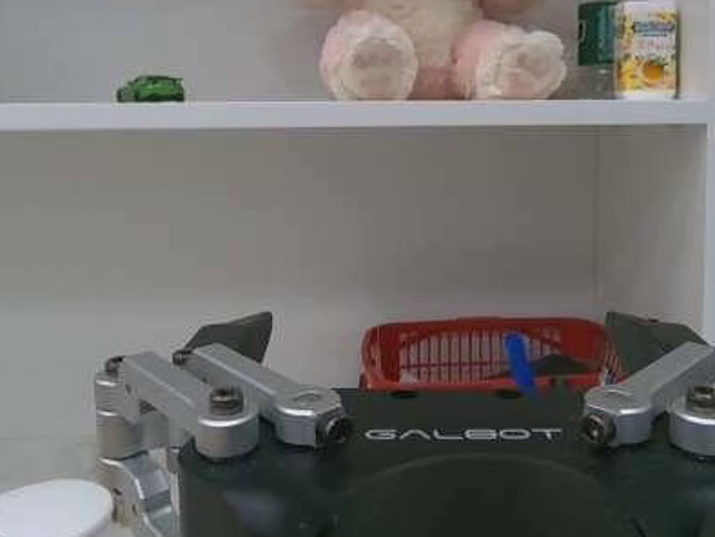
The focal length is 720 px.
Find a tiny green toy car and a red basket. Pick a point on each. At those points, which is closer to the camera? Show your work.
Tiny green toy car: at (151, 87), depth ≈ 58.5 cm
Red basket: at (485, 354), depth ≈ 76.7 cm
Compare the depths: 58.5 < 76.7
Closer: tiny green toy car
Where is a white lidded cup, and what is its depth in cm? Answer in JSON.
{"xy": [35, 527], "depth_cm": 42.1}
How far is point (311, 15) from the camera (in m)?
0.743
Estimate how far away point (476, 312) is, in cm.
77.8
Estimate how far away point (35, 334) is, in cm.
74.4
